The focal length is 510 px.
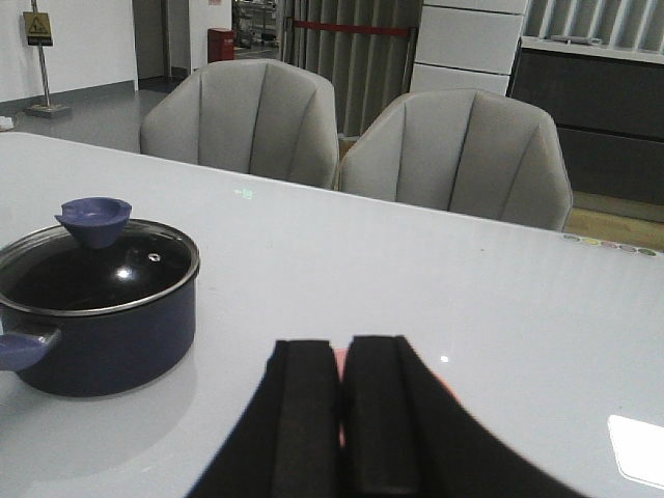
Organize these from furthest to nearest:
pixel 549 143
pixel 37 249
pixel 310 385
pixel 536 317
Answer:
pixel 549 143
pixel 536 317
pixel 37 249
pixel 310 385

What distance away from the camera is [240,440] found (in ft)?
0.27

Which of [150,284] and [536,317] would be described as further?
[536,317]

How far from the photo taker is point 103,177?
0.90 m

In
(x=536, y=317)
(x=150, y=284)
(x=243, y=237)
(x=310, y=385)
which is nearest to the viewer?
(x=310, y=385)

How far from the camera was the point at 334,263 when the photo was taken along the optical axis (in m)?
0.69

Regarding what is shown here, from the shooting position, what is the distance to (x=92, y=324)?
0.39m

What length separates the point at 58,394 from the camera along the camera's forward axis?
0.43m

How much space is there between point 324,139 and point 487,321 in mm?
634

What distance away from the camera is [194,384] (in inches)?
18.09

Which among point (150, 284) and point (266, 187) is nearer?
point (150, 284)

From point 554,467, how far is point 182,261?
1.220ft

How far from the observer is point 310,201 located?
2.865ft

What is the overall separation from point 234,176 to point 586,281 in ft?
2.02

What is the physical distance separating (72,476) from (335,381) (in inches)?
14.04

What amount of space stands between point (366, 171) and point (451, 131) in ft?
0.69

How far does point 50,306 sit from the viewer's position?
1.307ft

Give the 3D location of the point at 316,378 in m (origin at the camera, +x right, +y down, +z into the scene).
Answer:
(-0.004, 0.027, 0.099)

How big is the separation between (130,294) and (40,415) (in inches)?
4.68

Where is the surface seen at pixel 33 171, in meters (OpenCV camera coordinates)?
(-0.529, -0.117, 0.897)

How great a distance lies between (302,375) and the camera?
0.330ft

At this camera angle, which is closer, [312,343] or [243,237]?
[312,343]

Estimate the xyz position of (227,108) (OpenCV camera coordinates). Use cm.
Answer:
(-25.6, -30.8, 120.8)
